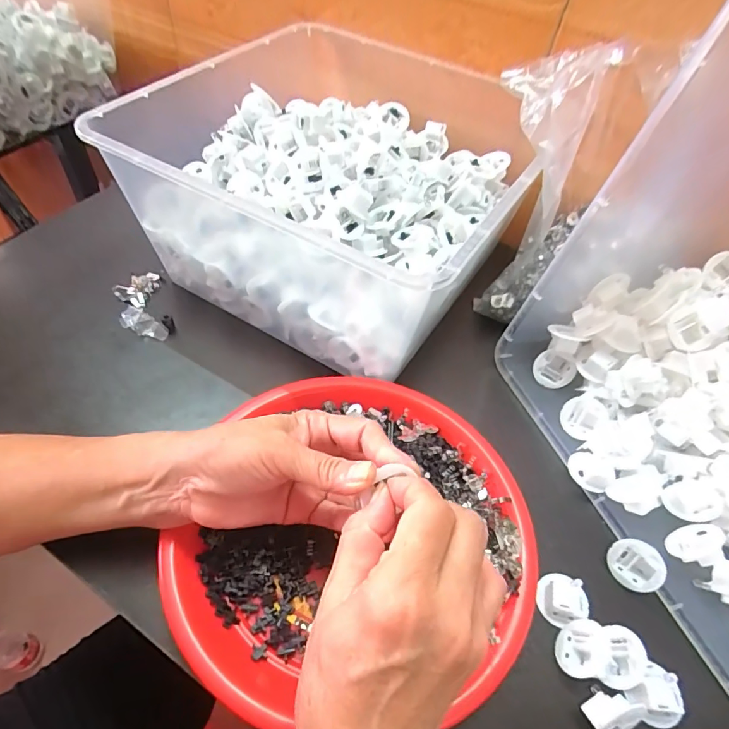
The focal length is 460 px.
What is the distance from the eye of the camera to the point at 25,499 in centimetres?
25.1

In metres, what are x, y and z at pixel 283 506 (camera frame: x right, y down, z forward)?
(-0.050, 0.088, 0.275)

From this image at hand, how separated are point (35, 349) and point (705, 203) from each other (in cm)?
52.7

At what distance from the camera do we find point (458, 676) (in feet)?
0.56

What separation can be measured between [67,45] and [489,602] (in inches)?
28.39

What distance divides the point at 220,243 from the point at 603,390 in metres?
0.33

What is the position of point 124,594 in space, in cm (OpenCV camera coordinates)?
(-15.1, 14.4, 26.9)

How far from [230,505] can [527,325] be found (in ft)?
0.93

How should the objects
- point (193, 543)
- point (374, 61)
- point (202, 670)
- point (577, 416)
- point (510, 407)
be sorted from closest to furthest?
point (202, 670) < point (193, 543) < point (577, 416) < point (510, 407) < point (374, 61)

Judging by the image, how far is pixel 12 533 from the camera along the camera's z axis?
255mm

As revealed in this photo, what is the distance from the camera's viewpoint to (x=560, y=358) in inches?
16.03

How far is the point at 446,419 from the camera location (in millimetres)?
354

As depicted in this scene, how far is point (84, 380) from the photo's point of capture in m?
0.36

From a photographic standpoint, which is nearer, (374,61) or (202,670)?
(202,670)

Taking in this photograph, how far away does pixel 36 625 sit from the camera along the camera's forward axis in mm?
865

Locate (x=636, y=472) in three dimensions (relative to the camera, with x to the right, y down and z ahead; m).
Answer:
(0.198, 0.081, 0.346)

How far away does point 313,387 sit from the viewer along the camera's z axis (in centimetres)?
36.3

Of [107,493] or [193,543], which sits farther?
[193,543]

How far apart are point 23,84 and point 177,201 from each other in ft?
1.05

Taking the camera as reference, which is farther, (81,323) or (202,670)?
(81,323)

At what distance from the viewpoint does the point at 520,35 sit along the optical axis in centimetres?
43.9

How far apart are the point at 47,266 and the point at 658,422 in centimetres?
54.8

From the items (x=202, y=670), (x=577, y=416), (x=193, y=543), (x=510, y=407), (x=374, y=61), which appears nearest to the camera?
(x=202, y=670)
